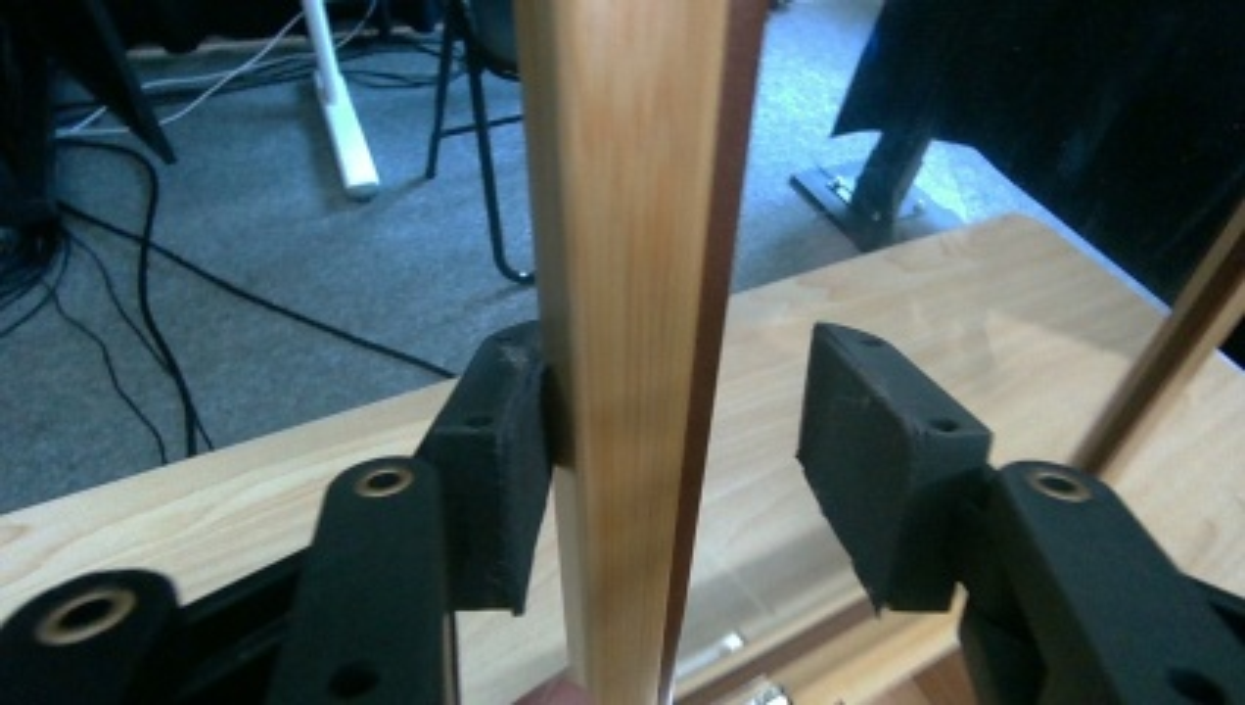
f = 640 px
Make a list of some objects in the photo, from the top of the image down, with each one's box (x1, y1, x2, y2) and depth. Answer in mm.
white metal table leg: [302, 0, 379, 200], 1322 mm
black cable: [59, 138, 200, 458], 968 mm

